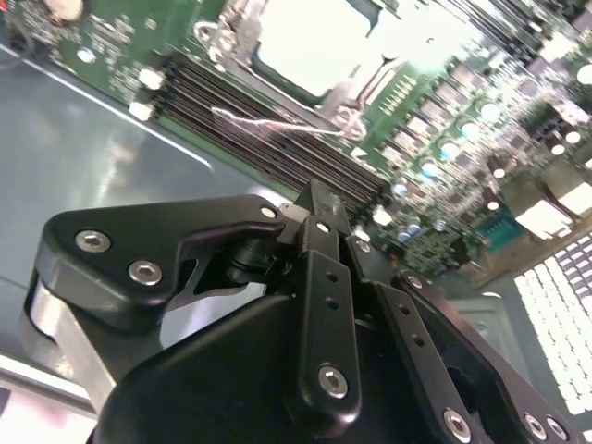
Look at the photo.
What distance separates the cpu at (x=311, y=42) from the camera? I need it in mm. I'd say 172 mm.
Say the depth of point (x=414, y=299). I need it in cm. Approximately 11.2 cm.
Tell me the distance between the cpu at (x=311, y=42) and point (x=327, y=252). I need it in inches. Close to 4.4 in.
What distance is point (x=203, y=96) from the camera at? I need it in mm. That's 203 mm.
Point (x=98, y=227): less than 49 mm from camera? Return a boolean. False
